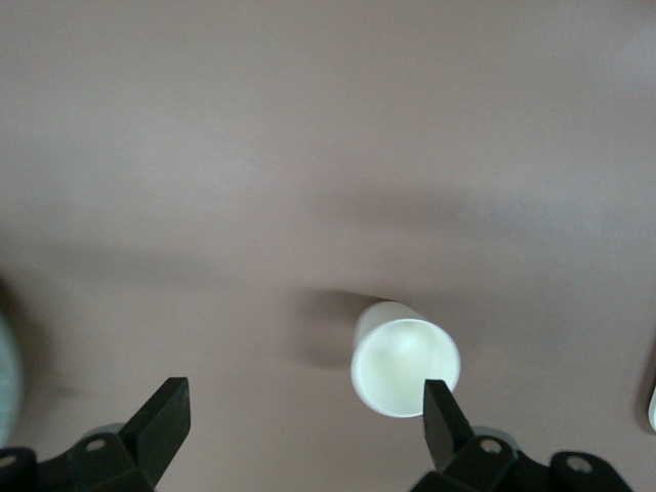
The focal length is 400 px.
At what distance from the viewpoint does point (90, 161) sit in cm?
34.1

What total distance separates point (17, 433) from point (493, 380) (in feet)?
1.510

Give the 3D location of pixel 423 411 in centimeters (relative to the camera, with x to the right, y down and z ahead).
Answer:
(3.5, 6.1, 14.9)

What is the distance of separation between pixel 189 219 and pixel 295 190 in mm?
98

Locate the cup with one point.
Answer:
(405, 368)

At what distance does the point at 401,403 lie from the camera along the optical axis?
298mm

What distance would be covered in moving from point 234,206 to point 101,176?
117mm

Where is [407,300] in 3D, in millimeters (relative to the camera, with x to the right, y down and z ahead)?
(70, 47, 368)

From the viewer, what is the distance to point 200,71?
1.088 feet

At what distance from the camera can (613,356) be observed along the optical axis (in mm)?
382

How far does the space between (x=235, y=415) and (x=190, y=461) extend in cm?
6.8

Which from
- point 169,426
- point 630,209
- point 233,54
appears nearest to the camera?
point 169,426

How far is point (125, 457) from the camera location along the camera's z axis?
99 millimetres

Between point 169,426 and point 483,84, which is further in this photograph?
point 483,84

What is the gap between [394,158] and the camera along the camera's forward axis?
0.347 metres

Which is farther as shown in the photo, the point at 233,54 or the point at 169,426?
the point at 233,54

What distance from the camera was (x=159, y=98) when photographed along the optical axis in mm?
334

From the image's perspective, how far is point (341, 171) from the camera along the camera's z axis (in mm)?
348
